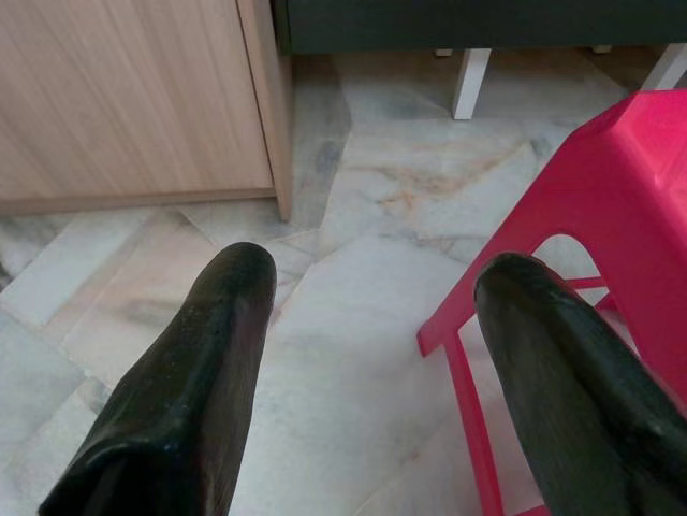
Need depth of pixel x=134, y=323 from the camera.
1. 334 millimetres
2. 657 millimetres
3. 1294 millimetres
-> 2
What is the true 3D distance from pixel x=167, y=128 to pixel x=542, y=320?
1. 1152 millimetres
2. 312 millimetres
3. 600 millimetres
4. 163 millimetres
-> 3
Need the closer of pixel x=542, y=320 and pixel x=415, y=314 to the camera.
1. pixel x=415, y=314
2. pixel x=542, y=320
-> 2
does pixel x=664, y=331 sit closer to the lens than pixel x=167, y=128 does
1. Yes
2. No
-> 1
Find the depth of pixel x=239, y=297.
1. 49 millimetres
2. 30 millimetres
3. 19 millimetres
4. 79 millimetres
-> 4
Checking: how far is pixel x=16, y=289 from my camera right now?
1. 382 millimetres
2. 687 millimetres
-> 2
I'm wondering how far pixel x=664, y=331 is from pixel x=16, y=289.
1. 384 millimetres
2. 177 millimetres
3. 836 millimetres
-> 3
